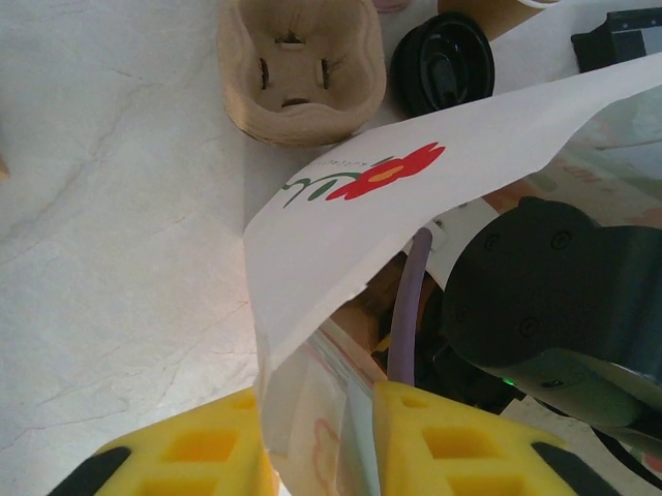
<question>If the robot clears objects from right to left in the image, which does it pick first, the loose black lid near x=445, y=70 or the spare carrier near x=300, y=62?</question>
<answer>the loose black lid</answer>
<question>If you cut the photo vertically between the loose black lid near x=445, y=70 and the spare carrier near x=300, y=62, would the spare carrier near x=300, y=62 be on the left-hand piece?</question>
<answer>yes</answer>
